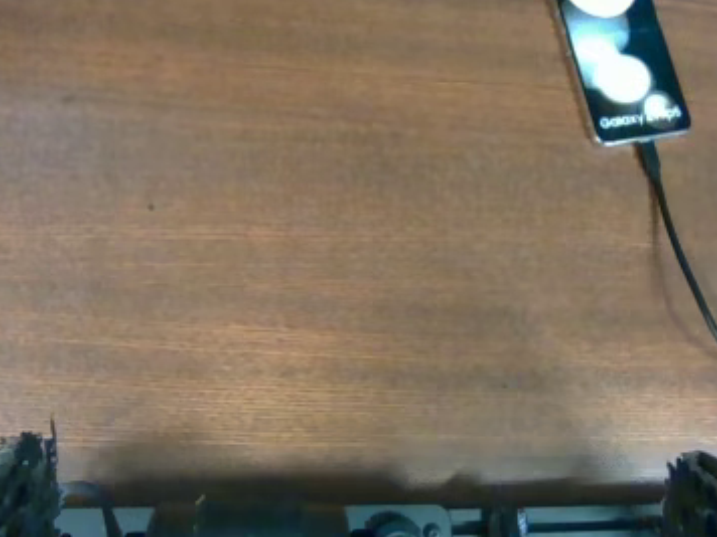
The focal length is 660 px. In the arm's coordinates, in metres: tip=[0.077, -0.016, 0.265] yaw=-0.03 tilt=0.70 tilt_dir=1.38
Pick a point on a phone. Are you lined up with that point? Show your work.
Phone: pixel (617, 49)
Going straight down, the gripper lands at: (304, 425)
Error right in the picture ≈ 0.202 m
Error up in the picture ≈ 0.246 m
Picture right, in the arm's axes = (cos(yaw), sin(yaw)) = (cos(-0.03), sin(-0.03)) = (1.000, -0.030)
Picture up, in the arm's axes = (-sin(yaw), cos(yaw)) = (0.030, 1.000)
Move = error right × picture right + error up × picture up = 0.202 × (1.000, -0.030) + 0.246 × (0.030, 1.000) = (0.209, 0.240) m
New position = tip + move = (0.077, -0.016) + (0.209, 0.240) = (0.286, 0.224) m
Length of the move = √(0.209² + 0.240²) = 0.318 m
Lined up (within 0.02 m)? 0.318 ≥ 0.02, so no
